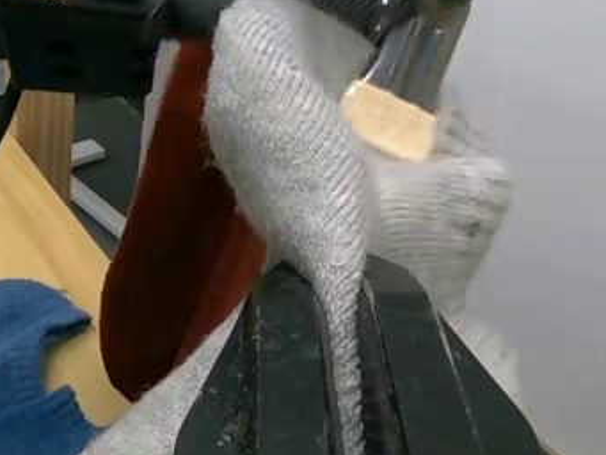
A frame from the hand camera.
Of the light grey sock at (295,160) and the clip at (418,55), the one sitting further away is the clip.
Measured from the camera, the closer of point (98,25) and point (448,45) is point (98,25).
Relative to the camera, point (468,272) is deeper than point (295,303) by 3.6 centimetres.
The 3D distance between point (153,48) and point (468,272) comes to 7.0 centimetres.
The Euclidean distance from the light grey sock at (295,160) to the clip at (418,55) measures 6.0 centimetres.
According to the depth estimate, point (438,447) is 6.3 centimetres from the camera.
